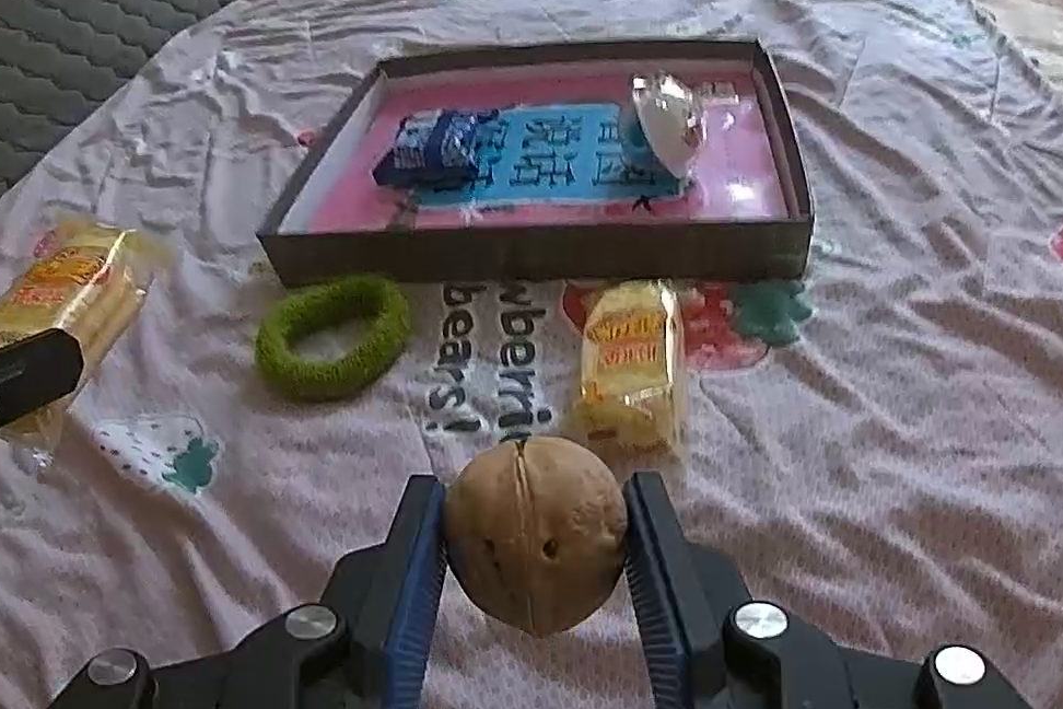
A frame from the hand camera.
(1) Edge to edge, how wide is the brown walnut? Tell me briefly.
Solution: Around 3.0 cm across.
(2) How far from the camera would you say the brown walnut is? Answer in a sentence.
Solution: The camera is 10.2 cm from the brown walnut.
